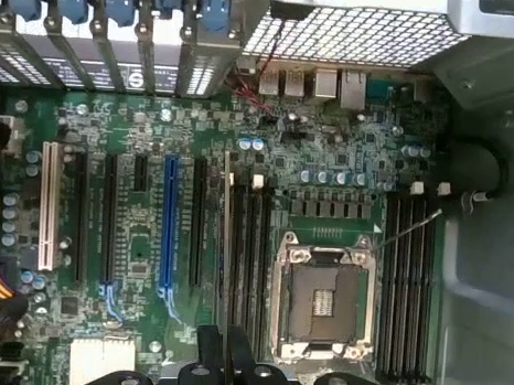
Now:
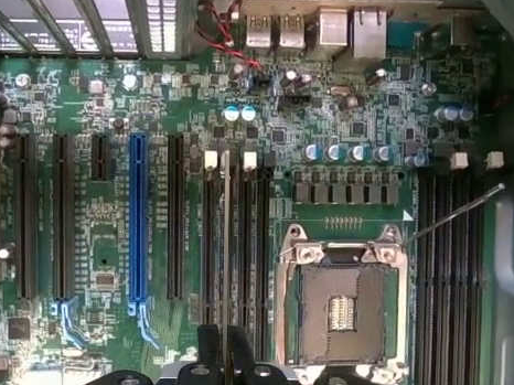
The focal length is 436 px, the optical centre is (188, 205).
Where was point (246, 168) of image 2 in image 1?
[254, 187]
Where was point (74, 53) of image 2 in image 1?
[123, 90]
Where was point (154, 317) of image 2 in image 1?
[177, 299]
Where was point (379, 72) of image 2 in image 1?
[360, 117]
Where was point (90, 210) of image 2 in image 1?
[130, 213]
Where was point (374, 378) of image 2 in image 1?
[346, 355]
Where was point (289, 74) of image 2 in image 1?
[291, 115]
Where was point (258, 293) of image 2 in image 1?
[259, 284]
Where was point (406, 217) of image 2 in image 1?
[376, 230]
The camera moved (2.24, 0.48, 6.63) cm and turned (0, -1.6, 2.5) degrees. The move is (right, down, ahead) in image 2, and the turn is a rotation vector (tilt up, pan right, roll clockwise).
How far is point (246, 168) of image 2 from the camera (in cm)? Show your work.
In image 1: (254, 187)
Lens distortion: small
Corrected for the turn = (254, 187) rotated by (0, 1.6, -2.5) degrees = (266, 184)
Disparity in x = 266 − 246 = 20 px
Pixels from centre = 266 − 188 = 78 px
Depth = (focal length × move right − pixels from centre × move ahead) / disparity = (436 × 2.24 − 78 × 6.63) / 20 = (976.64 − 517.14) / 20 = 459.5 / 20 = 23.0 cm
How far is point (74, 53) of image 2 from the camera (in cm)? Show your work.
In image 1: (123, 90)
Lens distortion: small
Corrected for the turn = (123, 90) rotated by (0, 1.6, -2.5) degrees = (130, 93)
Disparity in x = 130 − 74 = 56 px
Pixels from centre = 130 − 188 = -58 px
Depth = (focal length × move right − pixels from centre × move ahead) / disparity = (436 × 2.24 − (-58) × 6.63) / 56 = (976.64 − (-384.54)) / 56 = 1361.18 / 56 = 24.3 cm
